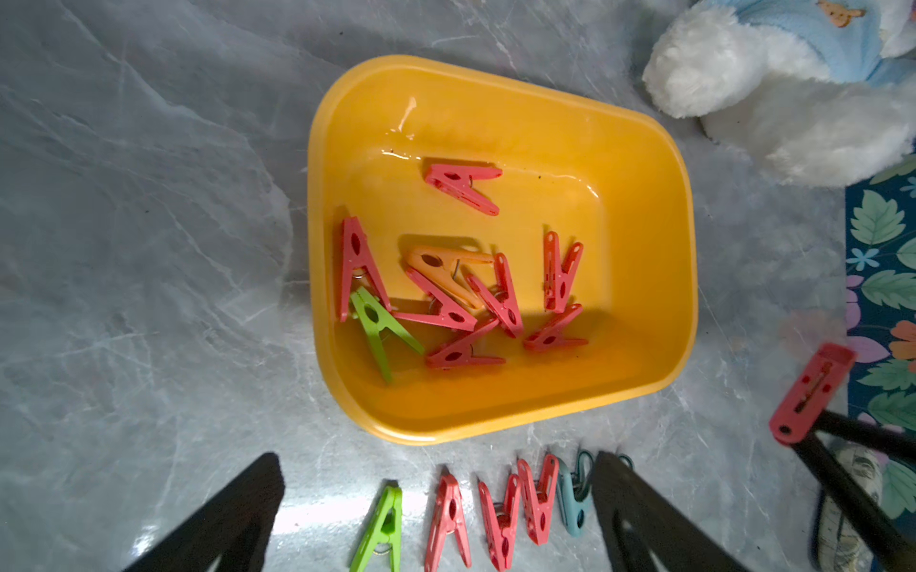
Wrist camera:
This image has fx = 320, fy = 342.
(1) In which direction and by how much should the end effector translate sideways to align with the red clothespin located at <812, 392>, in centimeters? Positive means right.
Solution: 17.2
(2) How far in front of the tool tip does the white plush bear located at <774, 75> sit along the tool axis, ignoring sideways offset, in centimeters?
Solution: 25.6
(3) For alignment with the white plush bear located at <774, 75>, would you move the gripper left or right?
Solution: right
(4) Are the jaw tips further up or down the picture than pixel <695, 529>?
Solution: up
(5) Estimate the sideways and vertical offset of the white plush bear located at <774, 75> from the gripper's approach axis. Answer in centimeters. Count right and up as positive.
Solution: [28.1, 11.6]
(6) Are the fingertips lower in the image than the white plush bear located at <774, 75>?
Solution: yes
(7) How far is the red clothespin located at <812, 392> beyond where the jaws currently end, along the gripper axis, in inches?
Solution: 2.0
